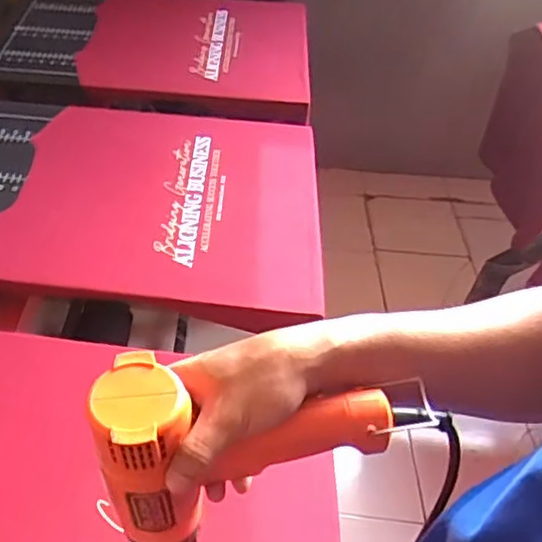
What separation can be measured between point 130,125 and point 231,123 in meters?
0.167

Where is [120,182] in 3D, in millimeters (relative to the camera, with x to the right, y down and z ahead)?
(-220, -127, 877)

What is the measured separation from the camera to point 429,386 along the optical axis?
17.02 inches

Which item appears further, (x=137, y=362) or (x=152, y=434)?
(x=137, y=362)

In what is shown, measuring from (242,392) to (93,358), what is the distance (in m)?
0.329

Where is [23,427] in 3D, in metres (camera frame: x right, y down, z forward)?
(-0.249, 0.157, 0.587)

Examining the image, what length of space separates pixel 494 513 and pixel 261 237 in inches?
21.07

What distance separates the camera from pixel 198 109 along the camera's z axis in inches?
43.68

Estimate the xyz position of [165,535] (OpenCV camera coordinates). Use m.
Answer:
(-0.074, 0.183, 0.421)

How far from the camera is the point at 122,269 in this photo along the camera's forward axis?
0.739m

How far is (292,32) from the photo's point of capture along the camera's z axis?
1.282m

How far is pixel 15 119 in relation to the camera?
0.972m

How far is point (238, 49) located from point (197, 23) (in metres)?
0.133

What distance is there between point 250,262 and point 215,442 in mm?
458

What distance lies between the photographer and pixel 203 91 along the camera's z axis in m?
1.097

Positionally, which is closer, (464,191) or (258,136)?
(258,136)

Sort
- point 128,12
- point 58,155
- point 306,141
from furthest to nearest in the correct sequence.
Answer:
point 128,12 > point 306,141 > point 58,155

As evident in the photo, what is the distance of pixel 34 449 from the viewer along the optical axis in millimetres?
578

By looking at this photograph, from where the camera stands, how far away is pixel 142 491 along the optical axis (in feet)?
1.234

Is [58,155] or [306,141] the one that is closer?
[58,155]

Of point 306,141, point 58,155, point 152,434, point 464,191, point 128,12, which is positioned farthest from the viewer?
point 464,191

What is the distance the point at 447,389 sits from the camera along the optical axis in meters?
0.436

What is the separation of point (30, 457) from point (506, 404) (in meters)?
0.416
